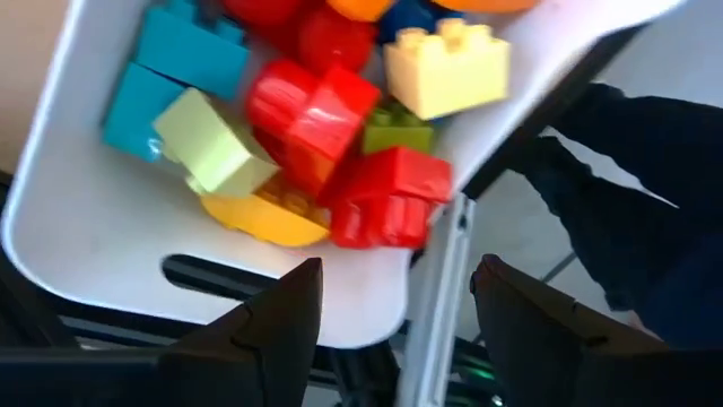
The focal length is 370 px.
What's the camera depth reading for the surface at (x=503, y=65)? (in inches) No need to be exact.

roughly 5 inches

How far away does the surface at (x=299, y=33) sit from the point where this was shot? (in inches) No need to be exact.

roughly 5 inches

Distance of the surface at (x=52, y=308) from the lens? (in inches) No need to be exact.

roughly 5 inches

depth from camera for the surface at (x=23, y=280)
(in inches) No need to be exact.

roughly 5 inches

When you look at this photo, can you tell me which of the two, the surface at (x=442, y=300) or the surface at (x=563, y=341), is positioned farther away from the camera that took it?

the surface at (x=442, y=300)

